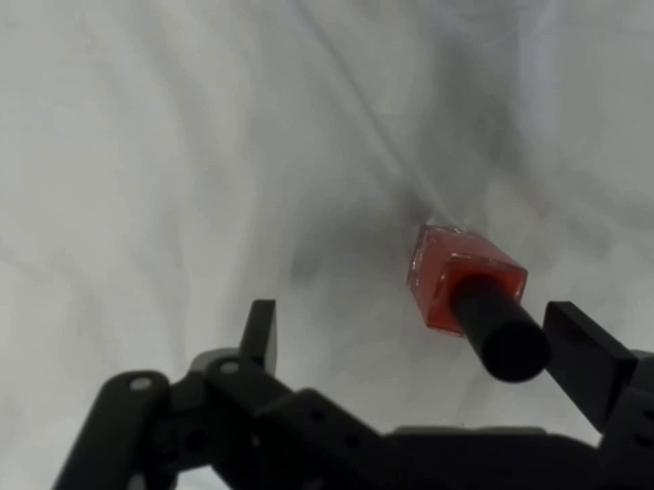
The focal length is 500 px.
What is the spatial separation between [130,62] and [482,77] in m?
0.128

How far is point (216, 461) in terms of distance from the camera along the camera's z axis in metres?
0.115

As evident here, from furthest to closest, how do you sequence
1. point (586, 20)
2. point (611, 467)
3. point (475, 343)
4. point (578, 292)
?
point (578, 292), point (586, 20), point (475, 343), point (611, 467)

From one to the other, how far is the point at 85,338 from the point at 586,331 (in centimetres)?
18.4

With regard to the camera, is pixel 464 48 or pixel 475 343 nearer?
pixel 475 343

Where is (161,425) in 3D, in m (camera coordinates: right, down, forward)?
(-0.035, 0.038, 0.104)

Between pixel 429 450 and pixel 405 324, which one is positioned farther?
pixel 405 324

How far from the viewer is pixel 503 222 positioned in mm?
197

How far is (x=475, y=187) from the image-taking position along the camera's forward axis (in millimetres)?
194

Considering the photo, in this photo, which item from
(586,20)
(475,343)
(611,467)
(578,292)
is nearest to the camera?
(611,467)

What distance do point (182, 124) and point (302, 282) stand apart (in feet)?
0.249

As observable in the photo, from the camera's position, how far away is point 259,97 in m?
0.184

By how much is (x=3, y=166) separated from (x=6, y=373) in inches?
3.44

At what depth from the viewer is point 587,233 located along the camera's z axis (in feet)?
0.653

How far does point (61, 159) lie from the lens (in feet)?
0.615

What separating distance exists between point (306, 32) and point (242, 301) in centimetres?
10.5

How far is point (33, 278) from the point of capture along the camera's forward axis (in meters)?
0.198

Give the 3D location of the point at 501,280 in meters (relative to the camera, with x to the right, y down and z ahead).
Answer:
(0.053, 0.011, 0.152)

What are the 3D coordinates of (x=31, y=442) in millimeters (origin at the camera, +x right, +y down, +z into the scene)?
(-129, 87, 216)

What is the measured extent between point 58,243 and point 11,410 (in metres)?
0.080

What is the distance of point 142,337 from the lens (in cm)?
20.6

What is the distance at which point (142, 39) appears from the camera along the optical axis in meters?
0.178

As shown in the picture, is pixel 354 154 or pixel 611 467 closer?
pixel 611 467
